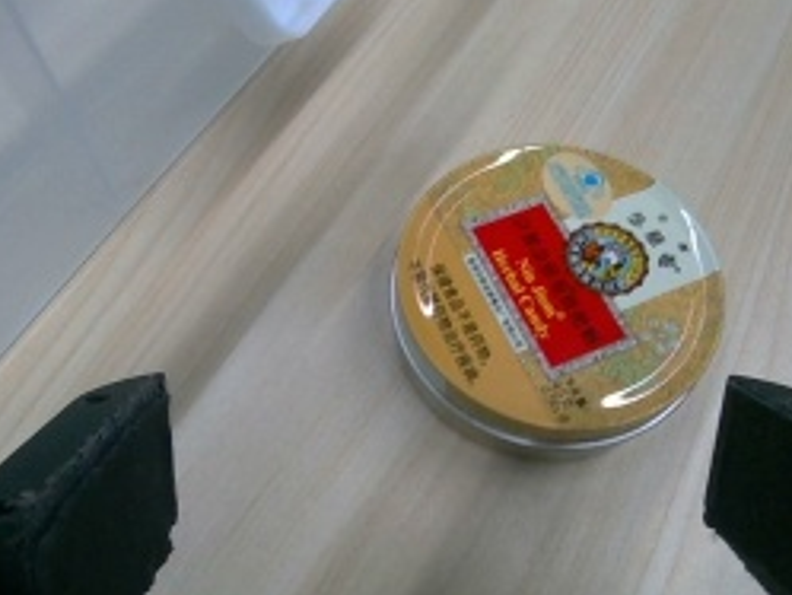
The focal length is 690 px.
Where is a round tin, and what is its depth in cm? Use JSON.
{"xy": [558, 281], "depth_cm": 14.7}
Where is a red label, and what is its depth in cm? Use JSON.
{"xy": [577, 329], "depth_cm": 14.2}
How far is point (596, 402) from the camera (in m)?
0.14
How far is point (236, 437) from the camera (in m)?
0.16
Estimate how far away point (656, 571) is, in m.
0.15
